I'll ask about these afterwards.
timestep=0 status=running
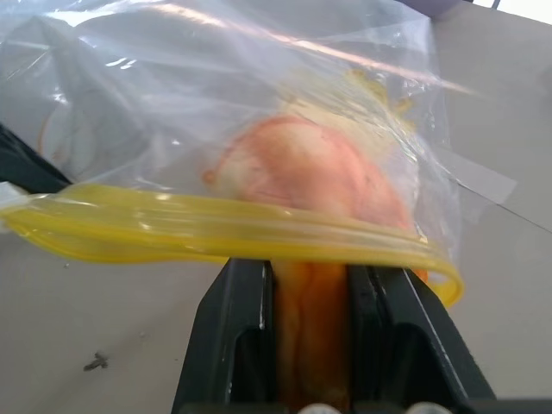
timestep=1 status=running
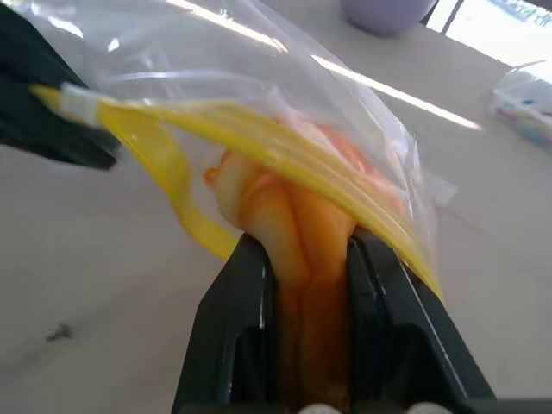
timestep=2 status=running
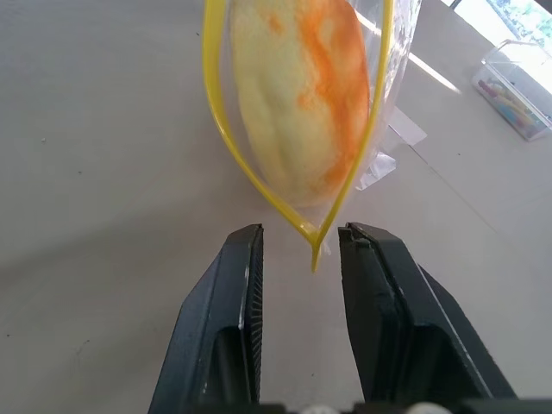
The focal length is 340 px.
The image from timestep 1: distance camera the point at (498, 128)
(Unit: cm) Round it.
roughly 34cm

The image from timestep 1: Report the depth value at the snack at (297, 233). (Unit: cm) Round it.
roughly 7cm

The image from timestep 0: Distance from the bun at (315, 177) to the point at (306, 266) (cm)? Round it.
roughly 2cm

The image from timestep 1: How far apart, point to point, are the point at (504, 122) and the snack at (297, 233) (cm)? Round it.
roughly 39cm

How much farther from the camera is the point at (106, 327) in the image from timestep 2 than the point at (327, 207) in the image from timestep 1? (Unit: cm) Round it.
3cm

